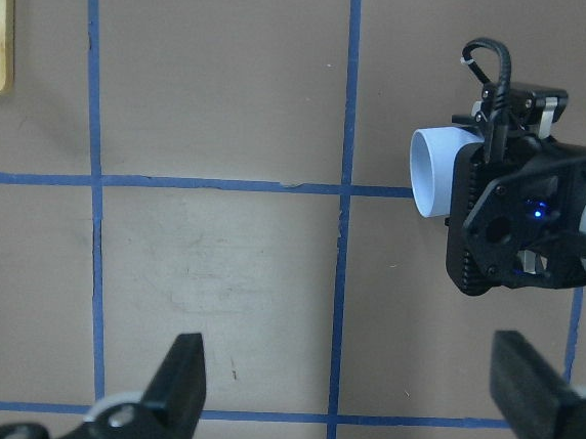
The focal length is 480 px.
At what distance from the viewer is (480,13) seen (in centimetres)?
43.6

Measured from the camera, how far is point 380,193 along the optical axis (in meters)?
0.46

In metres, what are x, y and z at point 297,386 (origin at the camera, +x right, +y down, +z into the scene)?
(0.005, 0.171, 0.490)

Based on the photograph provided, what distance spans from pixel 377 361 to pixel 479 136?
24.3 cm

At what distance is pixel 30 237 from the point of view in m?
0.48

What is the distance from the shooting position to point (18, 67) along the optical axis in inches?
17.94

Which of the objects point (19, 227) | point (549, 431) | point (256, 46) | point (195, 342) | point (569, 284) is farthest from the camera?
point (19, 227)

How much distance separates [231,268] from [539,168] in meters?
0.31

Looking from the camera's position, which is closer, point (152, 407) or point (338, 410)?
point (152, 407)

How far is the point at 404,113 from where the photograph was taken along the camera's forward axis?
0.45 metres

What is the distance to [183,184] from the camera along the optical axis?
466mm

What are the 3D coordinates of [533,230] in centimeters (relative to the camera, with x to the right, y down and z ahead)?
(12.4, 0.6, 24.3)

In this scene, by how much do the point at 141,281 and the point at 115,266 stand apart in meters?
0.03

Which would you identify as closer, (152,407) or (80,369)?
(152,407)

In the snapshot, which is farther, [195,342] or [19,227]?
[19,227]

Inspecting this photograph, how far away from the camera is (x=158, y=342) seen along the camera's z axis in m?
0.49

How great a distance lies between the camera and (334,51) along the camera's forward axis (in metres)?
0.44

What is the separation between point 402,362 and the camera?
48.3 centimetres

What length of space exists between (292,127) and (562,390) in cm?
37.6

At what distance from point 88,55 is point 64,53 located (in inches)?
0.89

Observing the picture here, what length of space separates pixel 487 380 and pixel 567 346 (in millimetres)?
88

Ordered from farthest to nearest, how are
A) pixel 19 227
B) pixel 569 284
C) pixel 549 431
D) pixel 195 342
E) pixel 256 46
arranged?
pixel 19 227, pixel 256 46, pixel 569 284, pixel 195 342, pixel 549 431

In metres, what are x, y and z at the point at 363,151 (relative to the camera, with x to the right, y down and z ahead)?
(0.067, -0.064, 0.456)
